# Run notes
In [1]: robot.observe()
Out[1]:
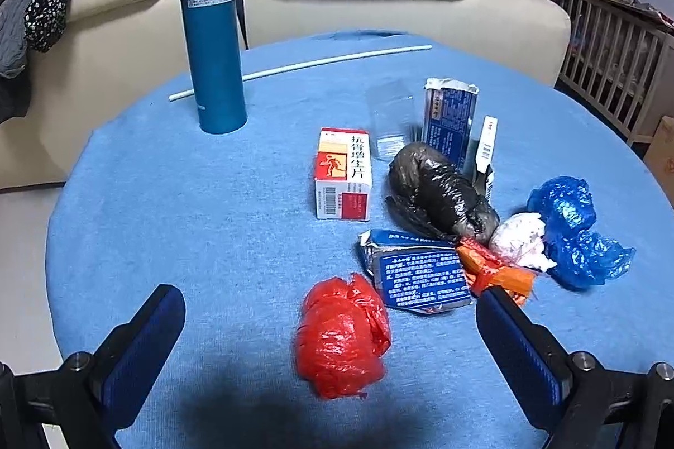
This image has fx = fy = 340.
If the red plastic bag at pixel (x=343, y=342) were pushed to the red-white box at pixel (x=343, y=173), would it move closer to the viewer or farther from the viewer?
farther
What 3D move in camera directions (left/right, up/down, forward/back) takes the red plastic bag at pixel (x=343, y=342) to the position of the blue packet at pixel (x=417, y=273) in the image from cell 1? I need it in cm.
right: 5.6 centimeters / up: 2.4 centimeters / forward: 5.9 centimeters
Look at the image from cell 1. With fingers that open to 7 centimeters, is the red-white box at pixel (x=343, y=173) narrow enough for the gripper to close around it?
yep
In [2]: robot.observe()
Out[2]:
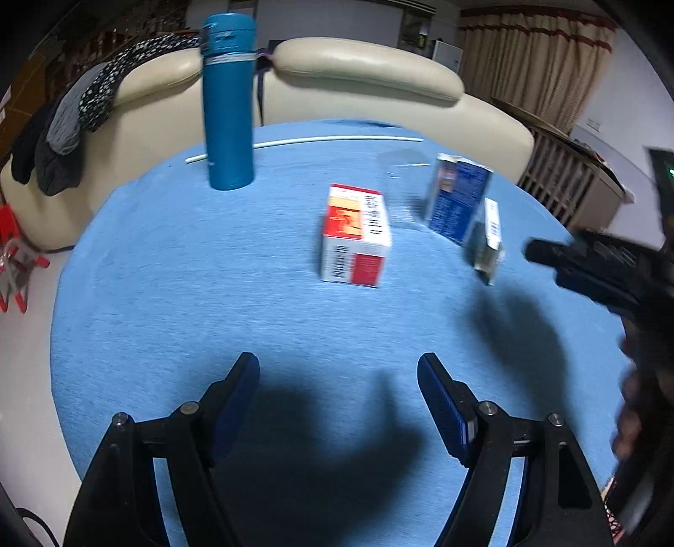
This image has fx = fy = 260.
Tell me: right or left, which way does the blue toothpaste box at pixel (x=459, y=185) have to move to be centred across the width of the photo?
left
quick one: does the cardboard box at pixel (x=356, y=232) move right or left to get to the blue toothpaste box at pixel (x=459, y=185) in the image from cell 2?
right
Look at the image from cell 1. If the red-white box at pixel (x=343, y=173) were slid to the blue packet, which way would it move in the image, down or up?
down
